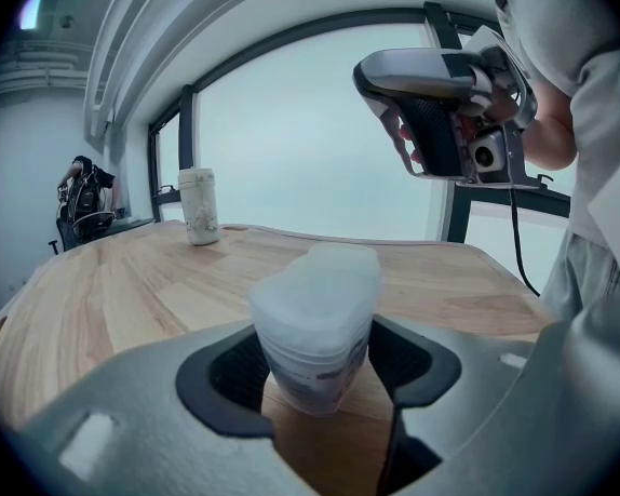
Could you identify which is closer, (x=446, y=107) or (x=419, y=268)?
(x=446, y=107)

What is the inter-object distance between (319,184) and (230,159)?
2.049ft

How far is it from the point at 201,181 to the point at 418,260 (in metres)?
0.46

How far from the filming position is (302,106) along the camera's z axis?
0.63m

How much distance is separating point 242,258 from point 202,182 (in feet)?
0.66

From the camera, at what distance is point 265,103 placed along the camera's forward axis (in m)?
0.69

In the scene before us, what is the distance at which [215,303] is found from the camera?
0.564ft

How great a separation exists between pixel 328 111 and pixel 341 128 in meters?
0.10

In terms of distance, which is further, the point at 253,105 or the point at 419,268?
the point at 253,105

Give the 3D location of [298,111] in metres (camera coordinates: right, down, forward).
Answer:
(-0.063, -0.662, 0.644)

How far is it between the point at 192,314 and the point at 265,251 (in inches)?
7.31

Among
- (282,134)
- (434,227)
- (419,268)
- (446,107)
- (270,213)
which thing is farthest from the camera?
(270,213)

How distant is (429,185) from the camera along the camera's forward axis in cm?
54.7

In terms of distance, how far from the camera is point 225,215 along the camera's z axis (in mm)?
1060

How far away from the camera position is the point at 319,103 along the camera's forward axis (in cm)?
59.6

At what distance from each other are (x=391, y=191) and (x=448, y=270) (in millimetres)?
512

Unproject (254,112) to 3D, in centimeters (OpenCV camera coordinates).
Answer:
(-32.6, -75.8, 72.9)

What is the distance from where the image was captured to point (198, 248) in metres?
0.34

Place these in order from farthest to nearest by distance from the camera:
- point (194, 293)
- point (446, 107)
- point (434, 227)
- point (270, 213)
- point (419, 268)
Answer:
point (270, 213) > point (434, 227) > point (419, 268) > point (194, 293) > point (446, 107)

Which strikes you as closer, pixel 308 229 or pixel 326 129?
pixel 326 129

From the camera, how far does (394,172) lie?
586 mm

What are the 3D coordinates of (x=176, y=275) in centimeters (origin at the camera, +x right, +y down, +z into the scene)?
(-21.9, 4.7, 22.7)

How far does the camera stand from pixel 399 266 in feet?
0.78
